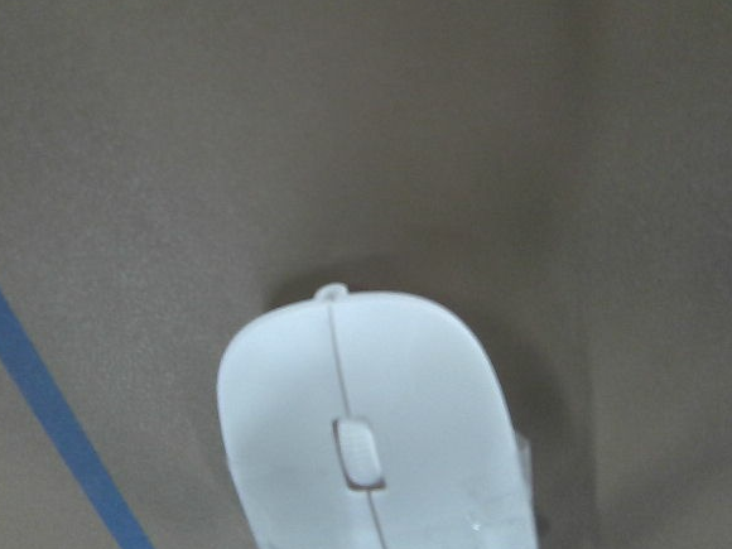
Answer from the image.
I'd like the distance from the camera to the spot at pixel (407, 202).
Close to 4.6 in.
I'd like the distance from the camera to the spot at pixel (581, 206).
Close to 4.5 in.
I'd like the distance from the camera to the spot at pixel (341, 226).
Close to 4.8 in.
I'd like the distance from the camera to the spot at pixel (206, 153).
Close to 4.6 in.
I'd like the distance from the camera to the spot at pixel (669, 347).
Close to 5.2 in.
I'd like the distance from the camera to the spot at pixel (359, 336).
Close to 5.1 in.
